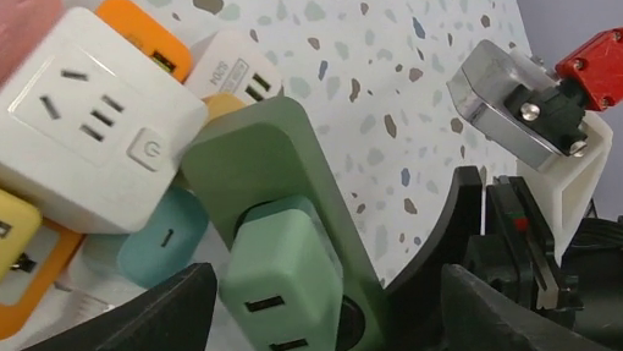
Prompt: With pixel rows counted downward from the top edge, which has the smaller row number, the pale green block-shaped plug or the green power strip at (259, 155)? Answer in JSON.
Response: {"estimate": "the green power strip"}

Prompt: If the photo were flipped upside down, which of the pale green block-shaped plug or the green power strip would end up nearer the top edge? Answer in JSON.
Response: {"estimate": "the pale green block-shaped plug"}

